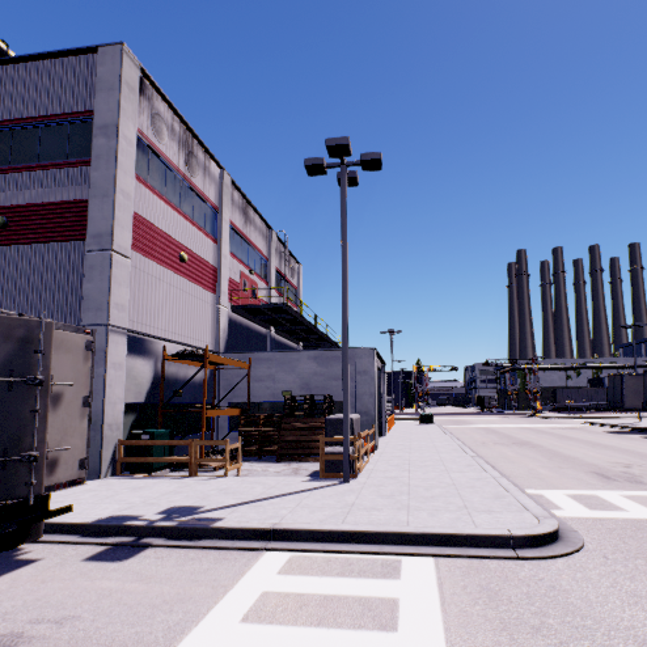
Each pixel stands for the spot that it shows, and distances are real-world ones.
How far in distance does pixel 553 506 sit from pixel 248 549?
7306 mm

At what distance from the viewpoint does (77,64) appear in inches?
655

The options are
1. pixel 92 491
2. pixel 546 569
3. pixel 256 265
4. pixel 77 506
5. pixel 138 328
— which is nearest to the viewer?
pixel 546 569

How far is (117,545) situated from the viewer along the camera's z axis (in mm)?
7696

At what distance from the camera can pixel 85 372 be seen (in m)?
7.99

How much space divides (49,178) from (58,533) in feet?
41.7

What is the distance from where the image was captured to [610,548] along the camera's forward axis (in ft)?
21.8

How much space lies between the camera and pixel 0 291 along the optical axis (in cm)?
1557

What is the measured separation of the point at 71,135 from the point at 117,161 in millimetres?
2504

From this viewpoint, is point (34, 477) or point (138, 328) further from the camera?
point (138, 328)

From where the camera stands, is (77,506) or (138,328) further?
(138,328)

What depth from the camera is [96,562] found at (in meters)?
6.92

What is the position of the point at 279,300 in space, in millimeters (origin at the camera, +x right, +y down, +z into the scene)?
(-3266, -1610, 33181)

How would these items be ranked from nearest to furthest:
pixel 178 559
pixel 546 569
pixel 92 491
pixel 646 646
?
pixel 646 646, pixel 546 569, pixel 178 559, pixel 92 491

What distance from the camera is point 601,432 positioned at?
2995 cm

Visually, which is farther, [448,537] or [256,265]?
[256,265]

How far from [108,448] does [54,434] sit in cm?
725

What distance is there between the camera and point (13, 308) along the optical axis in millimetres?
15333

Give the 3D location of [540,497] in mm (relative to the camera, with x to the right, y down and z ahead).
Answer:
(5804, 4655, 10439)

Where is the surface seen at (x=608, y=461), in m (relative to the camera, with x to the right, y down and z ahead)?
(11.81, 5.74, 16.08)

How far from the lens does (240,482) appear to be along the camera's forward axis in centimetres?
1219

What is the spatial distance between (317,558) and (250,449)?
1233 centimetres

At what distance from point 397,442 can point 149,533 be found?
17272 mm
